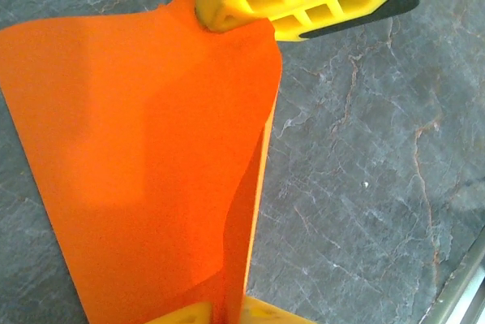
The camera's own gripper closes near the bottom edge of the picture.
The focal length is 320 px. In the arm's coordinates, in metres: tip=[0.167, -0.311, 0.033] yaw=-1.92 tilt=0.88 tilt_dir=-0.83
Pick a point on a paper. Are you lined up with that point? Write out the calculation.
Paper: pixel (145, 162)
Where the gripper would land if lowered straight down: (194, 310)
Error right in the image ≈ -0.023 m
Error up in the image ≈ 0.049 m
Image right, in the arm's axes = (cos(yaw), sin(yaw)) = (cos(-1.92), sin(-1.92)) = (-0.342, -0.940)
Image up, in the arm's axes = (-sin(yaw), cos(yaw)) = (0.940, -0.342)
Move = error right × image right + error up × image up = -0.023 × (-0.342, -0.940) + 0.049 × (0.940, -0.342) = (0.054, 0.005) m
Goal = tip + move = (0.167, -0.311) + (0.054, 0.005) = (0.221, -0.306) m
Length of the move = √(0.054² + 0.005²) = 0.054 m
Lined up (within 0.02 m)? 0.054 ≥ 0.02, so no
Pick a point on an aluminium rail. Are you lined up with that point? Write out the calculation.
Aluminium rail: pixel (453, 317)
Where the gripper would land if lowered straight down: (194, 310)
Error right in the image ≈ 0.159 m
Error up in the image ≈ -0.008 m
Image right, in the arm's axes = (cos(yaw), sin(yaw)) = (cos(-1.92), sin(-1.92)) = (-0.342, -0.940)
Image up, in the arm's axes = (-sin(yaw), cos(yaw)) = (0.940, -0.342)
Move = error right × image right + error up × image up = 0.159 × (-0.342, -0.940) + (-0.008) × (0.940, -0.342) = (-0.062, -0.147) m
Goal = tip + move = (0.167, -0.311) + (-0.062, -0.147) = (0.105, -0.458) m
Length of the move = √((-0.062)² + (-0.147)²) = 0.160 m
Lined up (within 0.02 m)? 0.160 ≥ 0.02, so no
